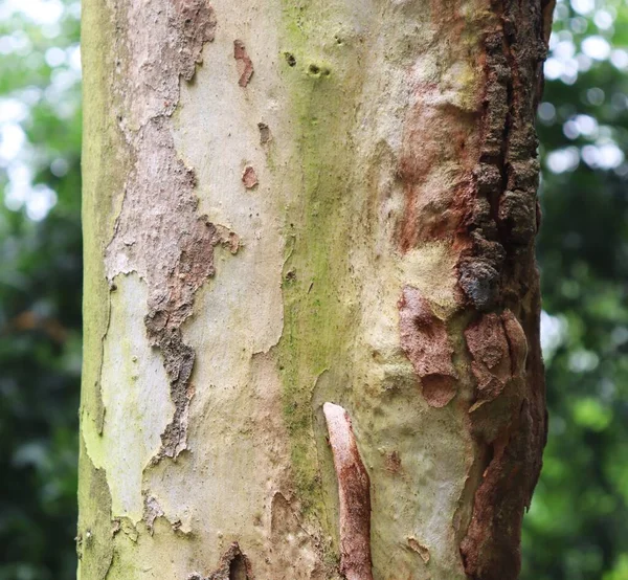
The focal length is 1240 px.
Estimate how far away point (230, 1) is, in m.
0.950
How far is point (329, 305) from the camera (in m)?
0.932
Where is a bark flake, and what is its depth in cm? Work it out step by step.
Position in the image: (427, 347)
Edge pixels: (407, 286), (446, 404)
Size in pixels = sqrt((446 - 407)^2 + (404 - 286)^2) = 124 px
True size: about 9.1 cm
Depth = focal length * true size / size in pixels = 1240 * 9.1 / 124 = 91.0 cm
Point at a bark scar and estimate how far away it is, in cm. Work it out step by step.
Position in the image: (243, 63)
Edge pixels: (238, 40), (246, 85)
Size in pixels = sqrt((246 - 238)^2 + (85 - 40)^2) = 46 px
True size: about 3.5 cm
Depth = focal length * true size / size in pixels = 1240 * 3.5 / 46 = 94.3 cm
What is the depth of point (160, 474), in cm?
91.3
